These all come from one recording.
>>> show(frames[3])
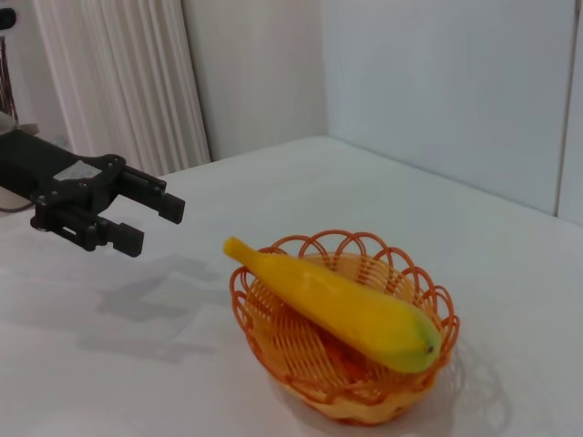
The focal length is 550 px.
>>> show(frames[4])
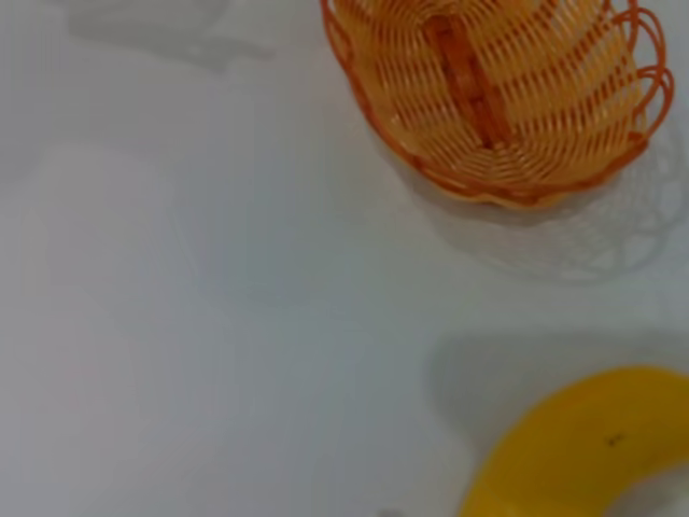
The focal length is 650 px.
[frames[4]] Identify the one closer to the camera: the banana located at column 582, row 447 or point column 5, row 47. The banana located at column 582, row 447
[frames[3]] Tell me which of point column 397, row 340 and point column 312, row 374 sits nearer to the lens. Point column 397, row 340
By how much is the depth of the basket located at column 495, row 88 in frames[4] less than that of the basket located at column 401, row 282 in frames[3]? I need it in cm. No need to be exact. 8 centimeters
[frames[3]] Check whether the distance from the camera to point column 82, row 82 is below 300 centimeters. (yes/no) Yes
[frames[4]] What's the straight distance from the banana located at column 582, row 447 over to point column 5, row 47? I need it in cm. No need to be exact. 32 centimeters
